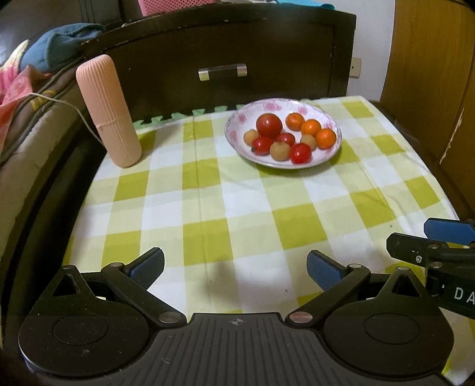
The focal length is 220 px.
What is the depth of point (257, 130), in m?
0.34
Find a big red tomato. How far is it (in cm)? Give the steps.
Location: (267, 123)
Edges: (256, 122), (282, 128)
Span in pixels = sqrt((282 - 256)**2 + (128 - 122)**2) = 27 px
Actual span ~ 4.2 cm
Distance = focal length * actual span / span in pixels = 220 * 4.2 / 27 = 34.2 cm
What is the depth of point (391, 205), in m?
0.26
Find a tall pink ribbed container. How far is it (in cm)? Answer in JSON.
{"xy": [96, 77], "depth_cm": 21.7}
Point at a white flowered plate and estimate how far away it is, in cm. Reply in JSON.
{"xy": [243, 119], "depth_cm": 37.1}
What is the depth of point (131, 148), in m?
0.33
